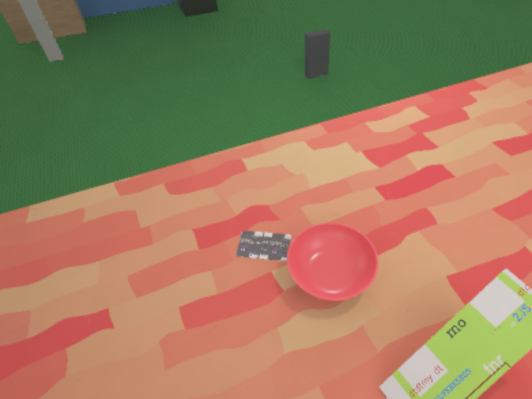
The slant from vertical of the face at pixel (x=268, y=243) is 90°.
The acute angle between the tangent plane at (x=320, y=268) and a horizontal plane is 0°.
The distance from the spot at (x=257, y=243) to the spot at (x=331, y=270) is 13.3 centimetres.
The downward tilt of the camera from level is 47°.
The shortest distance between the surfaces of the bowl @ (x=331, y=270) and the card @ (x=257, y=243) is 2.4 centimetres.
